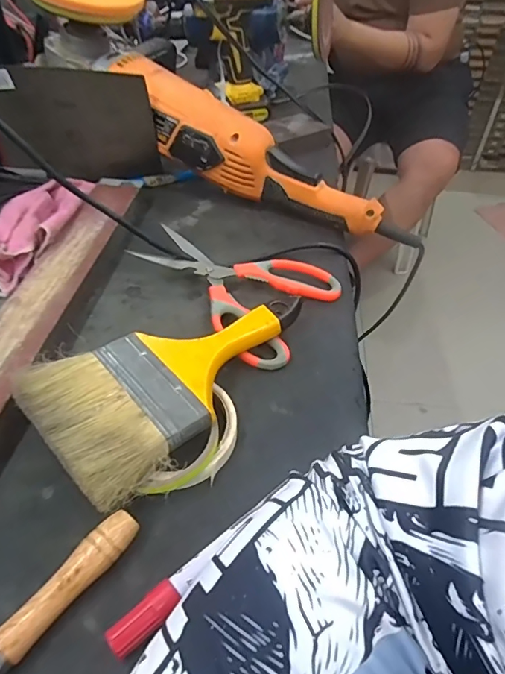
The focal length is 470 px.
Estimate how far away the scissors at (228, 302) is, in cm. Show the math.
Edges: (162, 228), (288, 347)
Actual span across the view ≈ 16.1 cm
Apparent span = √((288 − 162)² + (347 − 228)²) = 173 px
Distance = focal length × actual span ÷ apparent span = 470 × 16.1 ÷ 173 = 43.7 cm
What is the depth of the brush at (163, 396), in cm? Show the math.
Edges: (20, 409), (280, 322)
Actual span across the view ≈ 19.5 cm
Apparent span = √((280 − 20)² + (409 − 322)²) = 274 px
Distance = focal length × actual span ÷ apparent span = 470 × 19.5 ÷ 274 = 33.4 cm
